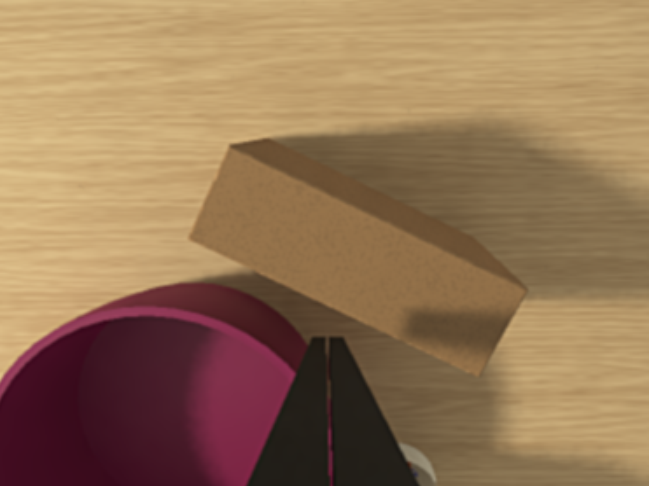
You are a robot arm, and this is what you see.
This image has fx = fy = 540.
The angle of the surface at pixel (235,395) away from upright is 90°.
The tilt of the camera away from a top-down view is 13°.
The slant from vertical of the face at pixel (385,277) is 90°.
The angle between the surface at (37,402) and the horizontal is 82°.
